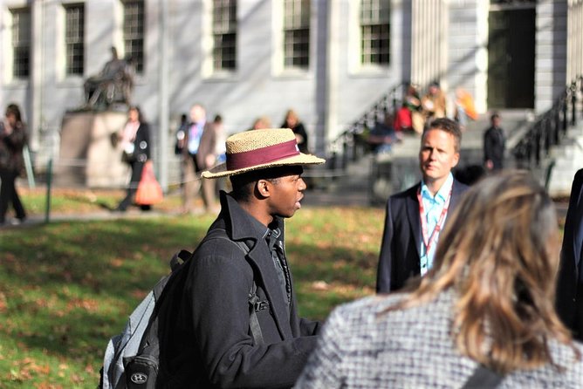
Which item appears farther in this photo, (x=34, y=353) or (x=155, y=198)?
(x=155, y=198)

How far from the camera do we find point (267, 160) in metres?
4.04

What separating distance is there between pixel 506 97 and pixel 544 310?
982 inches

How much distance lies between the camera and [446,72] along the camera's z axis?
27.0 m

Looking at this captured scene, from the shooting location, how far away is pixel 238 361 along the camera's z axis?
3.48 meters

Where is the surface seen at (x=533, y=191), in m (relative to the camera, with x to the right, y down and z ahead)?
(0.60, -0.01, 2.57)

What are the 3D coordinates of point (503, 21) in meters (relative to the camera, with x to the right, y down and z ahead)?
(5.47, -4.48, 26.84)

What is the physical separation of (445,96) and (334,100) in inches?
192

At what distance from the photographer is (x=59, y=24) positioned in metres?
35.2

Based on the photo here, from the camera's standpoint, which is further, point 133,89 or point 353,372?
point 133,89

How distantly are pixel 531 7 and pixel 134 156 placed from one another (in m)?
12.1

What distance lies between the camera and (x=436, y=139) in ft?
21.4

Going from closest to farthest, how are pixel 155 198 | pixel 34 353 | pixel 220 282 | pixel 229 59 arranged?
pixel 220 282 < pixel 34 353 < pixel 155 198 < pixel 229 59

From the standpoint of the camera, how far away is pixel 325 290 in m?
12.2

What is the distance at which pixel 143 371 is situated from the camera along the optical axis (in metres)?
3.70

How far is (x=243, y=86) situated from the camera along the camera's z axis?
3088cm

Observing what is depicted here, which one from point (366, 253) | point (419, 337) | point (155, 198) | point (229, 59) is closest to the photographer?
point (419, 337)

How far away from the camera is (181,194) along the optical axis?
2411 centimetres

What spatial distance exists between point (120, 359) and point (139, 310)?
0.20 meters

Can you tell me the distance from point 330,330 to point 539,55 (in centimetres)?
2428

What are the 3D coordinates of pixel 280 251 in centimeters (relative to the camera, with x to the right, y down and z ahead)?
(-4, 23, 412)

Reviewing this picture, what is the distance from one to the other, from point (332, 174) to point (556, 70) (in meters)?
6.31
